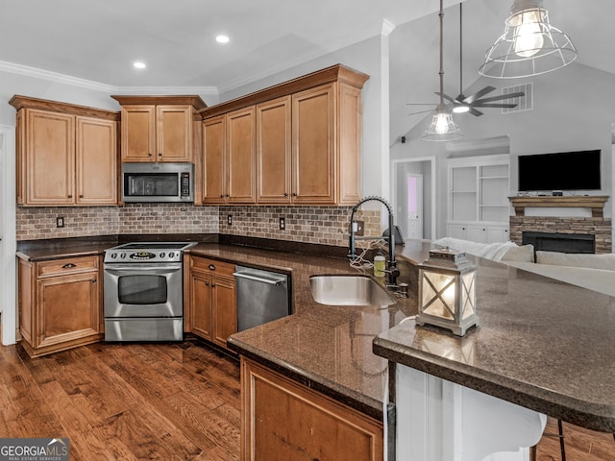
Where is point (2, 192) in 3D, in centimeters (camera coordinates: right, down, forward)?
(-292, -36, 362)

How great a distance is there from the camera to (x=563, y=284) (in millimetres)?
1320

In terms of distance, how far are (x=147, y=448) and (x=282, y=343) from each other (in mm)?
1436

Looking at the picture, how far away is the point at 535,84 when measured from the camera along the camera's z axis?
22.2ft

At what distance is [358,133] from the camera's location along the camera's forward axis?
3.05 meters

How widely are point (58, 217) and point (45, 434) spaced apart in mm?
2444

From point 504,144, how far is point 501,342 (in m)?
8.02

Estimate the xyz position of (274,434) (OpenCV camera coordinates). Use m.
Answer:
(-0.10, 0.63, 1.16)

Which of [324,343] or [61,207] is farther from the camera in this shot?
[61,207]

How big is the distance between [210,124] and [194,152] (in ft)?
1.12

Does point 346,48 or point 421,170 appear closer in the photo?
point 346,48

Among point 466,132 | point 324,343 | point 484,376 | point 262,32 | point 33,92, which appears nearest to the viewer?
point 484,376

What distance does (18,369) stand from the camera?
3088 mm

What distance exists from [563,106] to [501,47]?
5.29ft

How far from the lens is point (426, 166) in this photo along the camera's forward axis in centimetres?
900

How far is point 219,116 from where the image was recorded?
3811mm

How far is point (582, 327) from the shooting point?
2.72ft

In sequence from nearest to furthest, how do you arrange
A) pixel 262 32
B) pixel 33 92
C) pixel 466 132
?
1. pixel 262 32
2. pixel 33 92
3. pixel 466 132

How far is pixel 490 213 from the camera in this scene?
7.98 metres

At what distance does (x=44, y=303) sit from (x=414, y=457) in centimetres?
358

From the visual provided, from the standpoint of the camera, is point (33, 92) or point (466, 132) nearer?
point (33, 92)

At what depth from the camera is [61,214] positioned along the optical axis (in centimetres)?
396

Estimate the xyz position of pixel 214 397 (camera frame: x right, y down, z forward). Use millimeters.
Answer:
(-644, 1159, 2625)
